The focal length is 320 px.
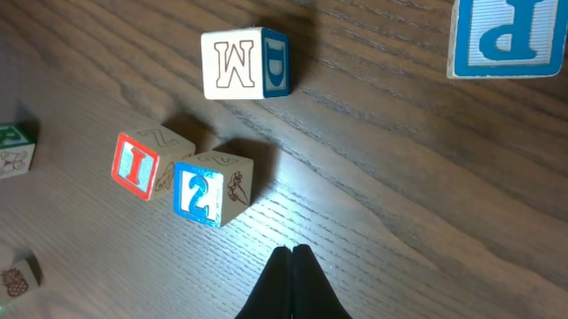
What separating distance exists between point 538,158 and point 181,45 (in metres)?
0.181

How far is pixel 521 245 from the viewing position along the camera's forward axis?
136 millimetres

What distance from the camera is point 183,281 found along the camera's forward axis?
8.70 inches

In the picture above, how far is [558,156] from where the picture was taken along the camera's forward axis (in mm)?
124

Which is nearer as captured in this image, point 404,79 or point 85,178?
point 404,79

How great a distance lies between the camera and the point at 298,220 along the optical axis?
0.176 metres

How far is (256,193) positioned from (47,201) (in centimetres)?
19.7

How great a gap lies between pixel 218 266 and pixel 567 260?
6.97 inches

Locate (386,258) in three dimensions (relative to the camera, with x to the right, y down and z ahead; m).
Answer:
(0.051, 0.049, 0.161)

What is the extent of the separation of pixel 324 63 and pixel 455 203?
0.087m

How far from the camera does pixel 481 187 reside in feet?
0.450

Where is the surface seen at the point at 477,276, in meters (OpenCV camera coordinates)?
(0.088, 0.054, 0.146)

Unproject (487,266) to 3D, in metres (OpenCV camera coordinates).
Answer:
(0.091, 0.048, 0.143)

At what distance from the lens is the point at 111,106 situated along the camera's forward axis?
0.213 meters

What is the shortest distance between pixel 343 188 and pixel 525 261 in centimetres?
8.3

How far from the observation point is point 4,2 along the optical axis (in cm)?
23.3

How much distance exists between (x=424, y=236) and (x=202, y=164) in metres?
0.112

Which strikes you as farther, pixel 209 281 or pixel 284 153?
pixel 209 281

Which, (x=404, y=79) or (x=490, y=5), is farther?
(x=404, y=79)

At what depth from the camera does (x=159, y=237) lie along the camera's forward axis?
22.1 centimetres

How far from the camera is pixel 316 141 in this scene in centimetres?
16.2

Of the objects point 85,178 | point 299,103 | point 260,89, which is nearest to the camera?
point 260,89

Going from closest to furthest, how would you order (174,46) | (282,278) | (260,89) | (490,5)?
(282,278)
(490,5)
(260,89)
(174,46)
